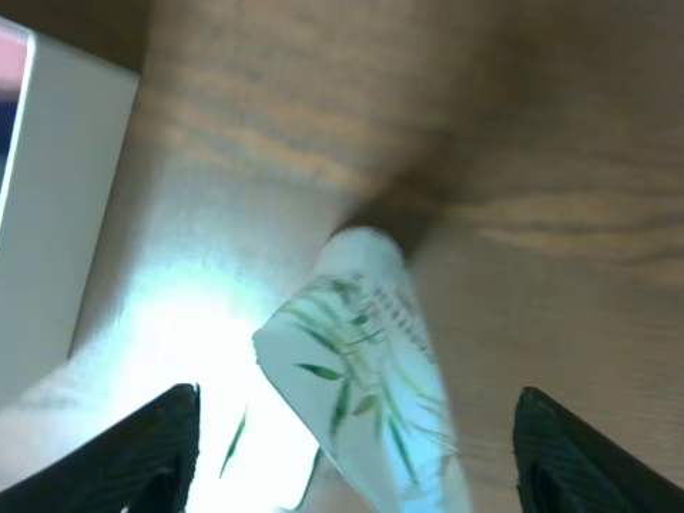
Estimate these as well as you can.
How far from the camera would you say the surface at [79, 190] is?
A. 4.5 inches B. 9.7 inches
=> B
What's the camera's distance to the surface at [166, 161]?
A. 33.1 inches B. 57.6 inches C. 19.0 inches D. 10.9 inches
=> D
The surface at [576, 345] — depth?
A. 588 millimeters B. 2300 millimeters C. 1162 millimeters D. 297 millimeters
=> D
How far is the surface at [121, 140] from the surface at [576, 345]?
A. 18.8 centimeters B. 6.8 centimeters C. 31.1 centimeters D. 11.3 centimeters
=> C
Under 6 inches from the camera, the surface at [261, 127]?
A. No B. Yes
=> A
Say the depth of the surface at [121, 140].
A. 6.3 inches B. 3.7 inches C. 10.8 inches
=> C
